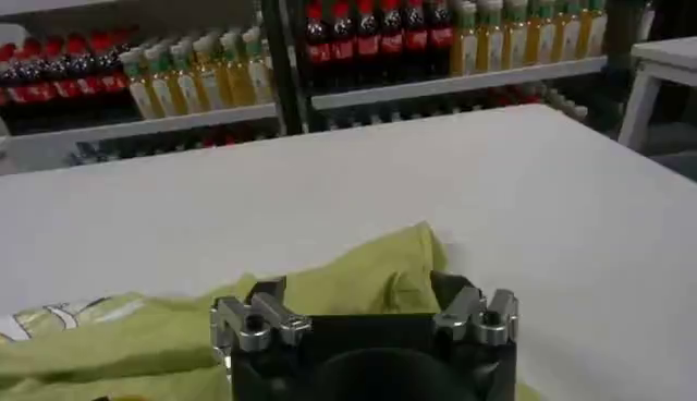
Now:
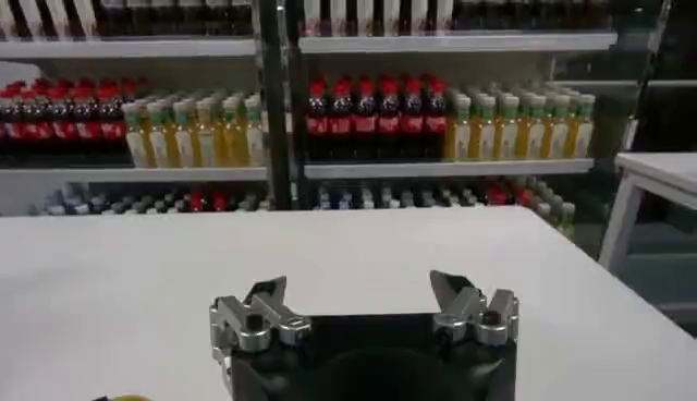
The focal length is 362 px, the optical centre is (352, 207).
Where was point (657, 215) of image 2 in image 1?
[670, 116]
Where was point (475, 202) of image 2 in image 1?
hidden
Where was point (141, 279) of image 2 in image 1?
[185, 205]
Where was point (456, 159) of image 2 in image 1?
[464, 73]
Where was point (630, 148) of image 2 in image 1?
[646, 38]
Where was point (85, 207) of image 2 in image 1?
hidden
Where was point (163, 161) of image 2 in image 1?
[170, 110]
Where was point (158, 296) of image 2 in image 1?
[205, 216]
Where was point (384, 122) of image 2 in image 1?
[388, 41]
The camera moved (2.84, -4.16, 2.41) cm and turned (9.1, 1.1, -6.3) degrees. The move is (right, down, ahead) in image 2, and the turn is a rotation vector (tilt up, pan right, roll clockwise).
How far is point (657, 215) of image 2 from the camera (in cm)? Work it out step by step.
Same point in image 1: (670, 116)
Lens distortion: small
With the camera's turn undone = (670, 116) rotated by (-9.1, -1.1, 6.3) degrees = (657, 210)
Parallax in y = 210 - 215 = -5 px, too small to triangulate
Estimated depth ~ 205.7 cm
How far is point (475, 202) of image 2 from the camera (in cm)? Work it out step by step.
Same point in image 1: hidden, so can't triangulate
Estimated depth ~ 120.2 cm
